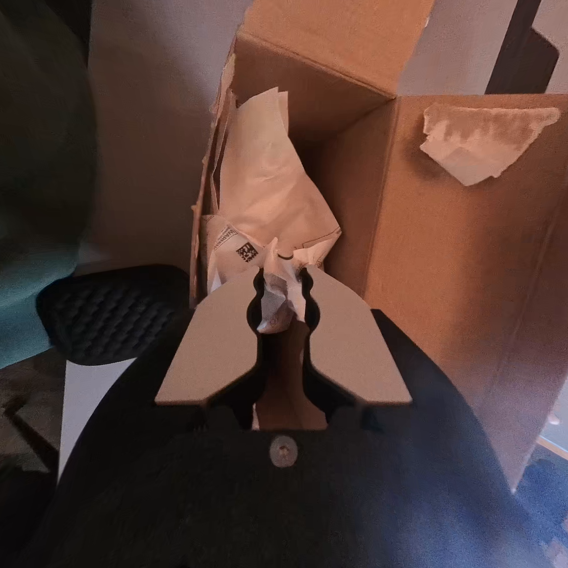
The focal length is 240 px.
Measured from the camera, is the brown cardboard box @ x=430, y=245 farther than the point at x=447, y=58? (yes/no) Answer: no
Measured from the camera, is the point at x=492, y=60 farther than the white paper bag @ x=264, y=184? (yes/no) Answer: yes
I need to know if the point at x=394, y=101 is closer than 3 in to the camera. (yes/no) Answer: no
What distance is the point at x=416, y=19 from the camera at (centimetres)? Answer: 9.7 cm
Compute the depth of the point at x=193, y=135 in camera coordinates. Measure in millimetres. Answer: 309 mm
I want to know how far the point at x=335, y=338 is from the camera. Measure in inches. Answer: 3.2 in
